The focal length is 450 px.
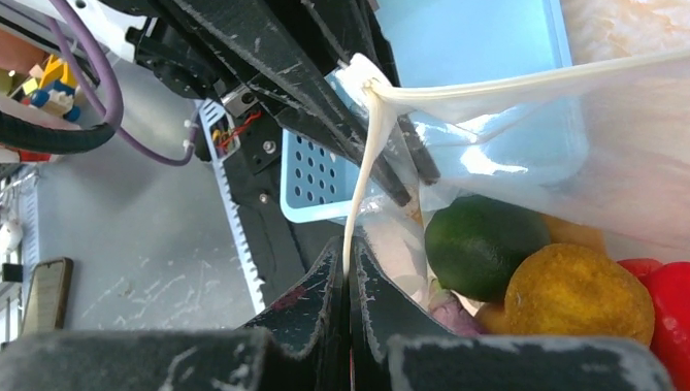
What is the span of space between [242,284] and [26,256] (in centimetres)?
44.4

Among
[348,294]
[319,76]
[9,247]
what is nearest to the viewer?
[348,294]

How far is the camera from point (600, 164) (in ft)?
1.013

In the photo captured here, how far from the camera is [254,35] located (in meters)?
0.129

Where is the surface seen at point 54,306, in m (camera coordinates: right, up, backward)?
(-0.373, -0.143, -0.584)

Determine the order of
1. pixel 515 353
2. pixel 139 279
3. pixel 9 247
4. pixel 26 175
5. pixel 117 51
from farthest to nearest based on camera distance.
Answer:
1. pixel 26 175
2. pixel 9 247
3. pixel 139 279
4. pixel 117 51
5. pixel 515 353

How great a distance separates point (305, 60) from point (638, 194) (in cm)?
27.4

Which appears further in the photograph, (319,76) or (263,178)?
(263,178)

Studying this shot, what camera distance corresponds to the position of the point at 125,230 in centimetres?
56.8

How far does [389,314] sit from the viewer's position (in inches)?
3.34

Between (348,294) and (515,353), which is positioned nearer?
(515,353)

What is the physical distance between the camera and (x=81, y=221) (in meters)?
0.626

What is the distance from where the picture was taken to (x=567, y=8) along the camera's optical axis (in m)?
0.345

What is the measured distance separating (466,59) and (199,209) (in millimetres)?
325

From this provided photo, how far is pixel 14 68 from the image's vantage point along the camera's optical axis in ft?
2.715

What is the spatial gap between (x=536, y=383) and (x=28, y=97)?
3.107 ft

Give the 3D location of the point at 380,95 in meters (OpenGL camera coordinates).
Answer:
(0.011, 0.030, -0.133)

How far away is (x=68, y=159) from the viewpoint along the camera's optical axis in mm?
694

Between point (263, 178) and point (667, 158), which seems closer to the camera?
point (667, 158)

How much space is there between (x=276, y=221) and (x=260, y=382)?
408 millimetres

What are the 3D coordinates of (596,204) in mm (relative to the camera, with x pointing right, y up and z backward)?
(177, -7, -305)

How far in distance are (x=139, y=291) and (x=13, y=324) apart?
26.4cm

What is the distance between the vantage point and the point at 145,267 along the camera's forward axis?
0.527m
